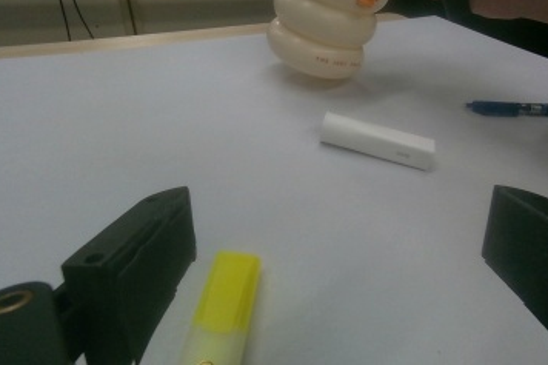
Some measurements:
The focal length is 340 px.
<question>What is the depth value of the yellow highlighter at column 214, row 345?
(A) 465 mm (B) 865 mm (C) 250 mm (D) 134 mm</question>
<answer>D</answer>
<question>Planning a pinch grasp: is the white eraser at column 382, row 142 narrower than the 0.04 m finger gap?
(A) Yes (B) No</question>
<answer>A</answer>
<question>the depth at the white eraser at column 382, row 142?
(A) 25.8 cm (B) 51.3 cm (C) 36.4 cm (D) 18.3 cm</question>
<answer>A</answer>
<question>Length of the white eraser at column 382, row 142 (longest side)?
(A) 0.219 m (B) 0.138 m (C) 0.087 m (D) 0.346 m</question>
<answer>C</answer>
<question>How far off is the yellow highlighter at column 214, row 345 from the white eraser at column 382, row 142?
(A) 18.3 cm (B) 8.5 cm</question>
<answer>A</answer>
